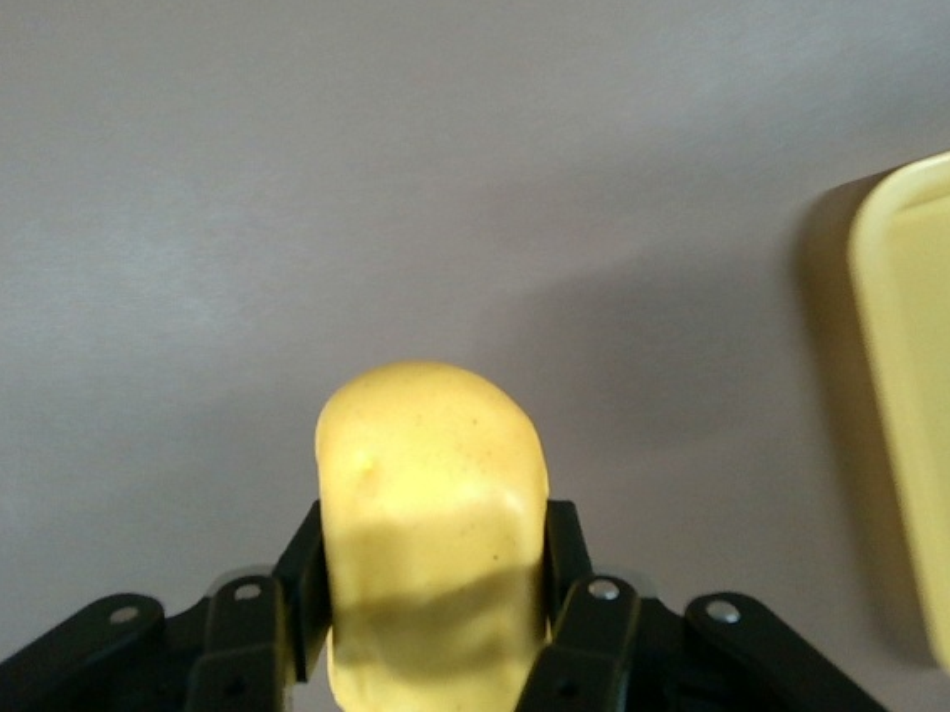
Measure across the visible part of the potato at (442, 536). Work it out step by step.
Real span ≈ 4.7 cm
Edges: (323, 536), (544, 536)
Span in the image = 544 - 323 = 221 px
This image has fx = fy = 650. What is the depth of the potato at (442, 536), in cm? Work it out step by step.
Depth = focal length · real span / span in the image = 650 · 4.7 / 221 = 13.8 cm
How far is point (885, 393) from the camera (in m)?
0.29
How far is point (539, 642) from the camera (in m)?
0.14
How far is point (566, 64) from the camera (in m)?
0.29
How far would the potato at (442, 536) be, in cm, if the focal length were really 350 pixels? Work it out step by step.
Depth = focal length · real span / span in the image = 350 · 4.7 / 221 = 7.4 cm
